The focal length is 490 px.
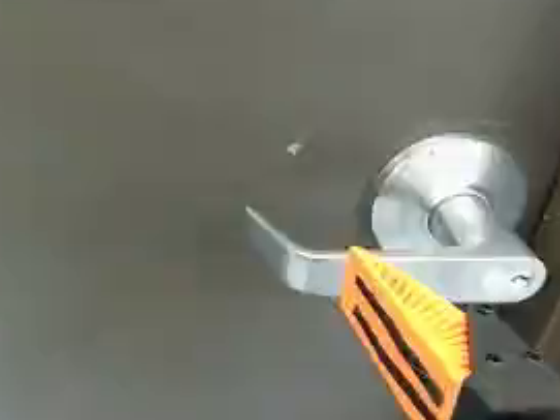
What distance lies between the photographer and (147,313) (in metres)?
0.314

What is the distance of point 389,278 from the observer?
173 mm

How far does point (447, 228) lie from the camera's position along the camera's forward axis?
0.300m

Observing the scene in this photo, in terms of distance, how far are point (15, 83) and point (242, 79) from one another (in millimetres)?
120

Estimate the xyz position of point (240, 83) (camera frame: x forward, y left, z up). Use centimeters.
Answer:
(25.7, 2.0, 6.6)

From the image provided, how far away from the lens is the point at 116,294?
0.991 feet

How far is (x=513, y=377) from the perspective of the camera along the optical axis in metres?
0.138

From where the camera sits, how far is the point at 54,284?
28.9 cm

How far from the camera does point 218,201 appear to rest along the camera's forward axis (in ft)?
0.929

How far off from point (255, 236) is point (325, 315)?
0.259 feet

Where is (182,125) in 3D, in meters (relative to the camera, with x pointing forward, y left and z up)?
(0.259, 0.051, 0.045)

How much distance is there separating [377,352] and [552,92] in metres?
0.194

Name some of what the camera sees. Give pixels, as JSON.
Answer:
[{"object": "lever handle", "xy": [412, 267]}]

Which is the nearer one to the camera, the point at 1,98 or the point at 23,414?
the point at 1,98

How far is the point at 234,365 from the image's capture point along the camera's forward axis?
348mm

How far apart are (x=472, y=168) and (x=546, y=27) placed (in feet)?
0.255

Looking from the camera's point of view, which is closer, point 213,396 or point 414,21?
point 414,21
